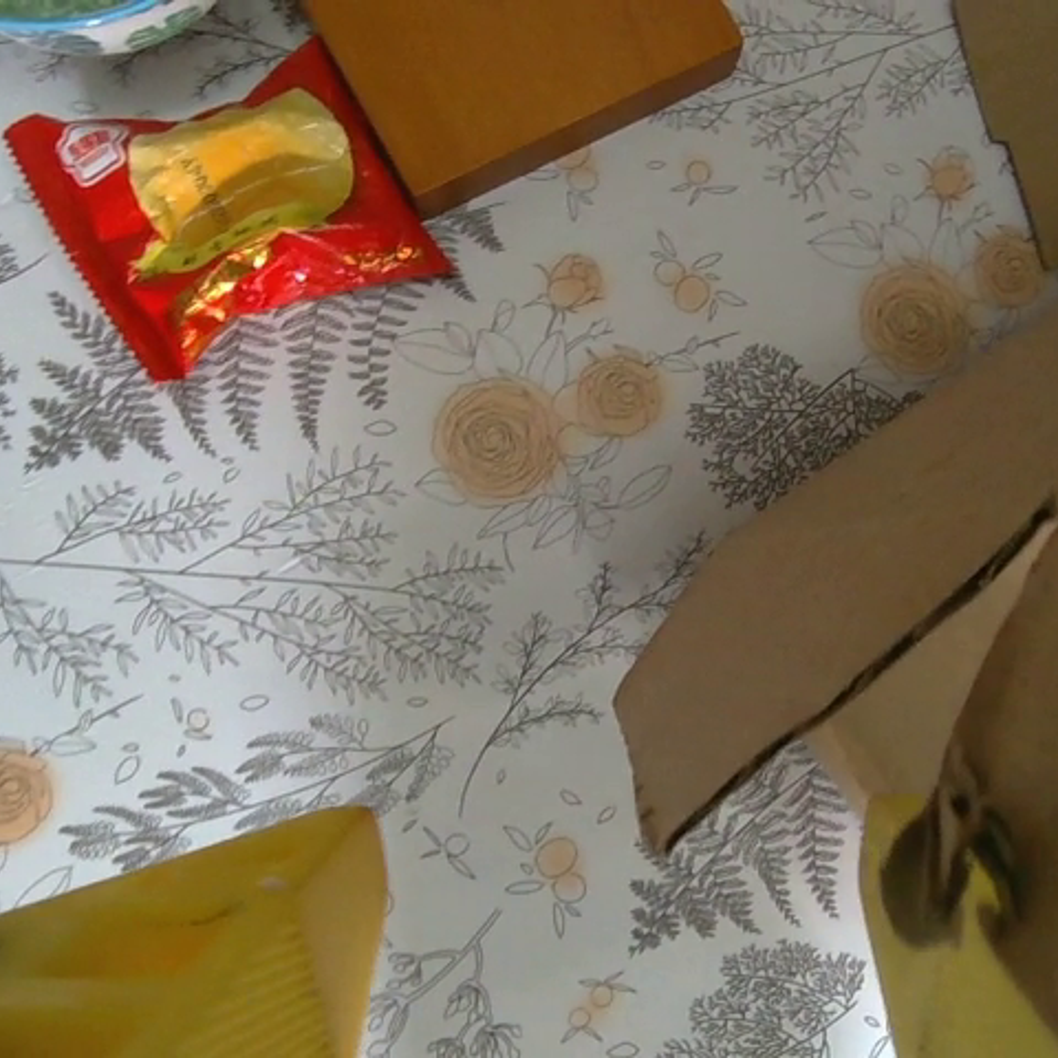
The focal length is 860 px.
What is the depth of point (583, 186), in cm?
28.2
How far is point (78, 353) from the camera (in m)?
0.256
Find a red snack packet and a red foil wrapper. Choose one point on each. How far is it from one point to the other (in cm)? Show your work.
Red snack packet: at (186, 252), depth ≈ 24.2 cm
Red foil wrapper: at (170, 314), depth ≈ 24.2 cm
Difference in the image plane ≈ 1.8 cm
Depth difference = 24.2 - 24.2 = 0.0 cm
Distance = √(difference in the image plane² + depth difference²) = √(1.8² + 0.0²) = 1.8 cm
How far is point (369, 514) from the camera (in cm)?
26.3
